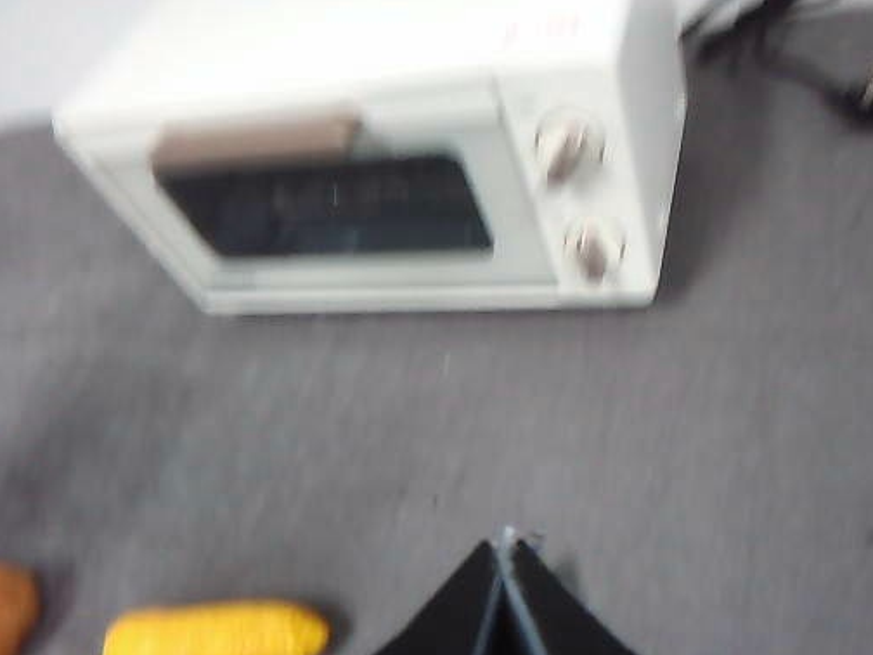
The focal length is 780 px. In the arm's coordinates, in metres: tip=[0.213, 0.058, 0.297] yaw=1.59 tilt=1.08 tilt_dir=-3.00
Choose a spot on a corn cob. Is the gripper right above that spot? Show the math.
Corn cob: pixel (212, 645)
Spot straight below the gripper: below the picture
Error right in the picture ≈ -0.219 m
Error up in the picture ≈ 0.109 m
Picture right, in the arm's axes = (cos(yaw), sin(yaw)) = (cos(1.59), sin(1.59)) = (-0.019, 1.000)
Picture up, in the arm's axes = (-sin(yaw), cos(yaw)) = (-1.000, -0.019)
Move = error right × picture right + error up × picture up = -0.219 × (-0.019, 1.000) + 0.109 × (-1.000, -0.019) = (-0.105, -0.221) m
New position = tip + move = (0.213, 0.058) + (-0.105, -0.221) = (0.108, -0.163) m
Length of the move = √((-0.105)² + (-0.221)²) = 0.245 m
Lined up (within 0.02 m)? 0.245 ≥ 0.02, so no
